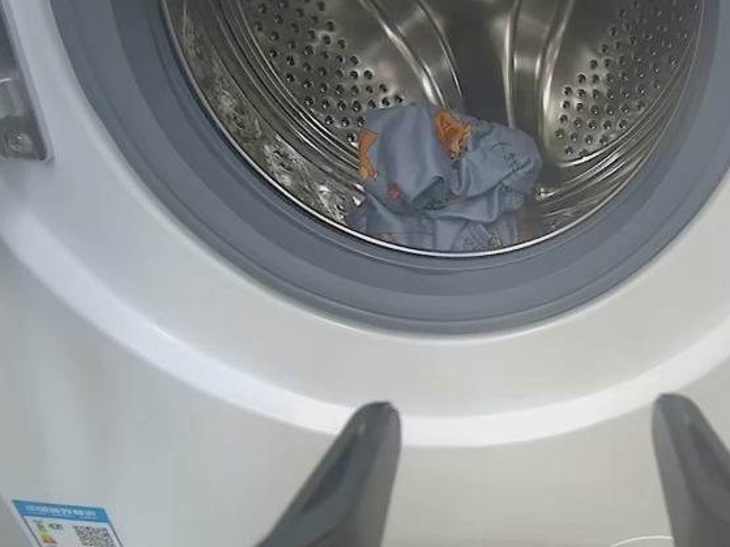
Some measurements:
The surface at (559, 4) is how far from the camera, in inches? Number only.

22.1

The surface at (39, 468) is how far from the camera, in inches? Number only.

18.7

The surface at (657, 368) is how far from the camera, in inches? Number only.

13.9

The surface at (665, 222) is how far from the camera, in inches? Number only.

12.1

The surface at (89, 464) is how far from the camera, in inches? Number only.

18.2

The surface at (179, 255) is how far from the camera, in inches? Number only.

14.8

